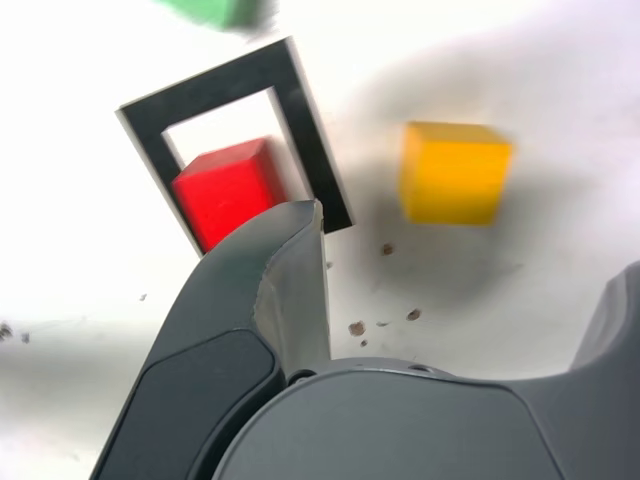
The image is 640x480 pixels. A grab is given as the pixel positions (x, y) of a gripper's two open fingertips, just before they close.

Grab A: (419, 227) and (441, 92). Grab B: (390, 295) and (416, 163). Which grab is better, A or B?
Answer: A

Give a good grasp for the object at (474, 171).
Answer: [[368, 189], [518, 124]]

